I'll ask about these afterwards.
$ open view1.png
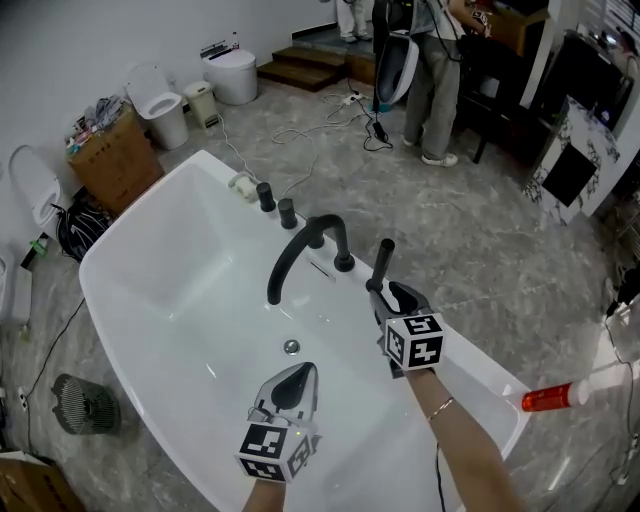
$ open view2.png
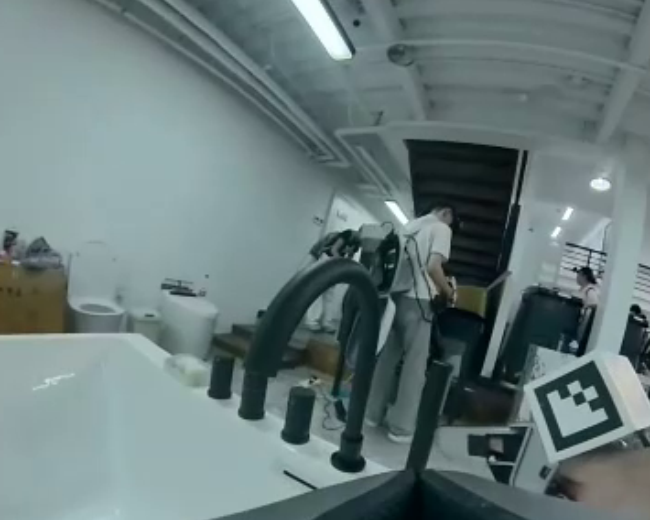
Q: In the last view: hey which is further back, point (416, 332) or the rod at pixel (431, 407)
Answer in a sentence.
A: I think point (416, 332).
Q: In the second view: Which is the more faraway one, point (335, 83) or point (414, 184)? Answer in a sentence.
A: Point (414, 184) lies farther out.
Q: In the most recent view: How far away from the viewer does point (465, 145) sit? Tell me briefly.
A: 3.34 m or so.
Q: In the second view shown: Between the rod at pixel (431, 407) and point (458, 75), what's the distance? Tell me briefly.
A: Looks like 3.34 m.
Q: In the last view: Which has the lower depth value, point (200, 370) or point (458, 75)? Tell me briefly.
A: point (200, 370)
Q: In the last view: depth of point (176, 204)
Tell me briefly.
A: Around 3.12 m.
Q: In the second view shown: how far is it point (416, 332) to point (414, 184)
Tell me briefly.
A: Roughly 3.00 m in a straight line.
